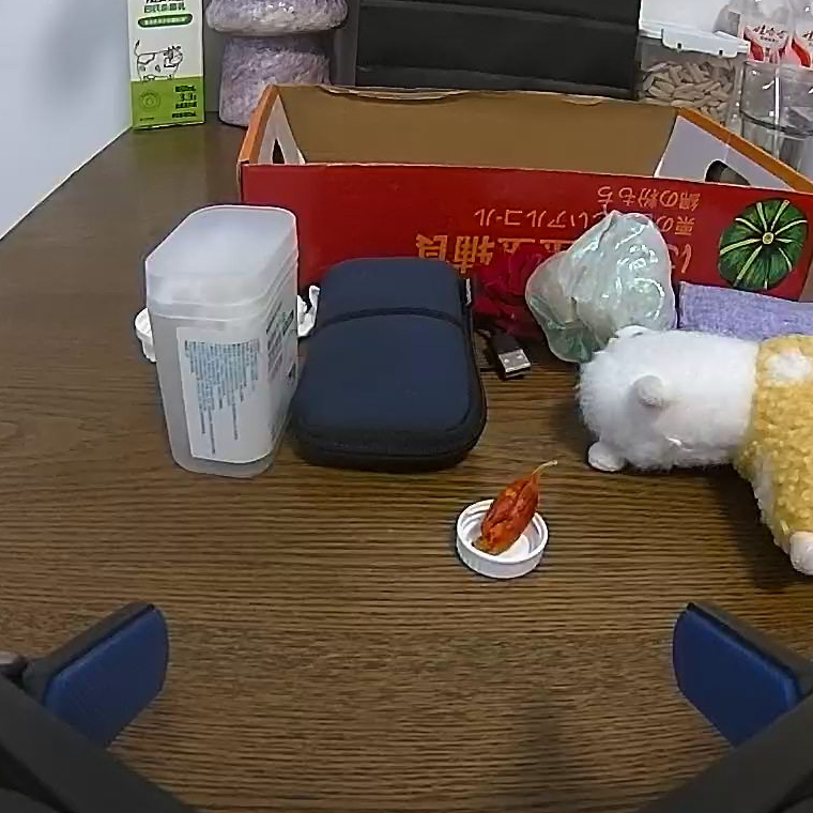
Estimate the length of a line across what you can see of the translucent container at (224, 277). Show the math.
Physical span ≈ 10.0 cm
Edge pixels: (220, 205), (220, 474)
Span in pixels = 474 - 205 = 269 px
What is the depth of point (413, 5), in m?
0.653
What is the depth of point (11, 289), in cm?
41.9
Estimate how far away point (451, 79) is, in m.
0.690
